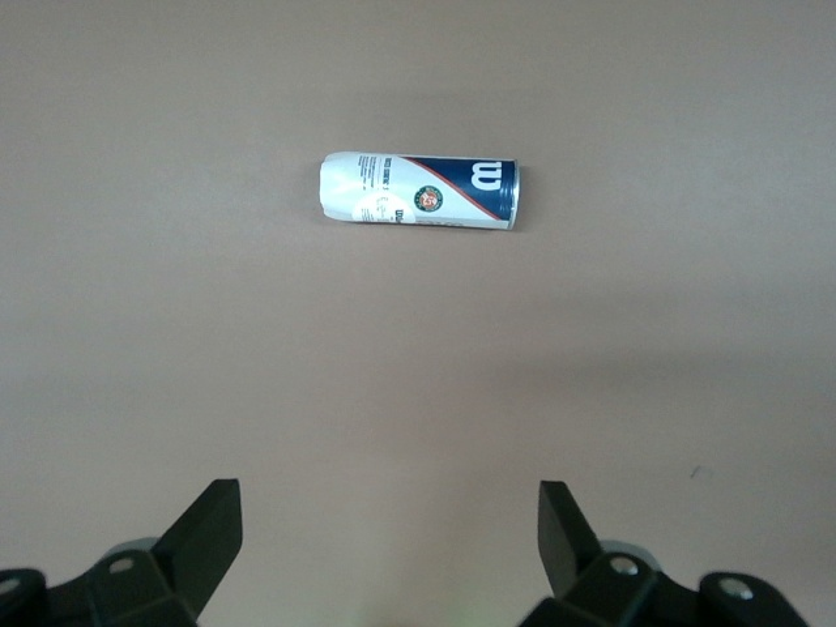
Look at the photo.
(1) how far forward must the claw go to be level with the can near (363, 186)
Solution: approximately 38.1 cm
(2) What lateral correction lines the TCP up with the can?
Solution: left: 5.1 cm
(3) up/down in my cam frame to face the can
Solution: up
